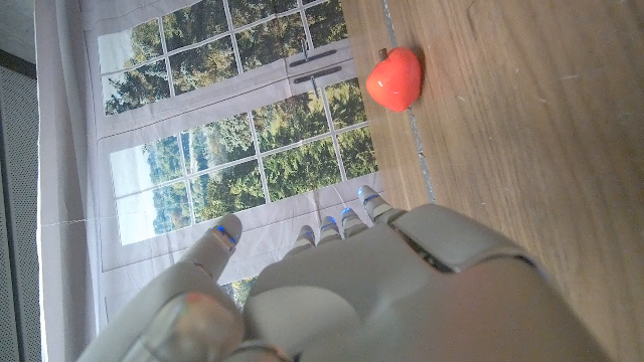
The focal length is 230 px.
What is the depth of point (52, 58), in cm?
63.0
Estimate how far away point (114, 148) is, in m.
0.607
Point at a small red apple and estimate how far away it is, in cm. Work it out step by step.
Location: (394, 76)
Endpoints: (375, 67), (419, 89)
Apparent span = sqrt((419 - 375)^2 + (89 - 67)^2) = 49 px
Real span ≈ 5.3 cm
Distance from the camera = focal length * real span / apparent span = 230 * 5.3 / 49 = 24.9 cm
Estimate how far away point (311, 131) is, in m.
0.569
